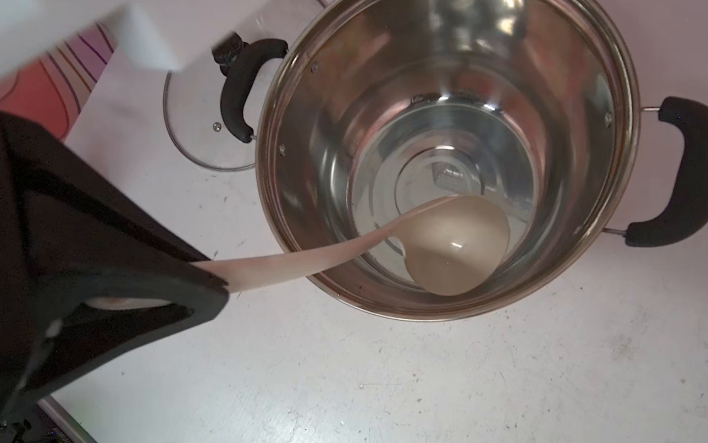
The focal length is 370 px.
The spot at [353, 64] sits 35.4 cm from the camera.
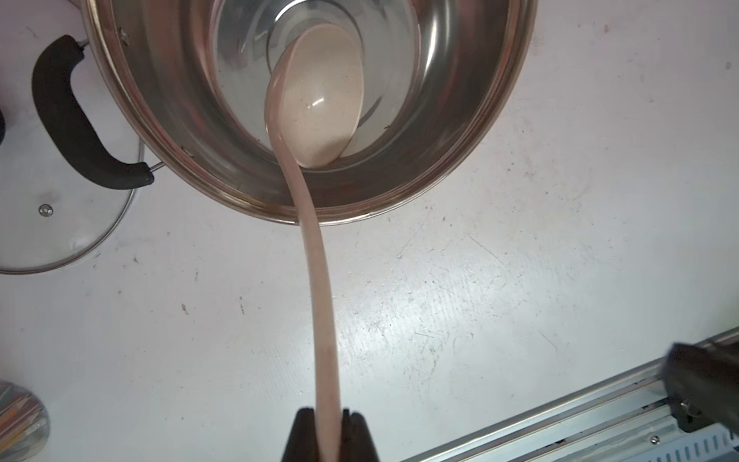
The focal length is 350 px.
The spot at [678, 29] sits 36.1 cm from the camera.
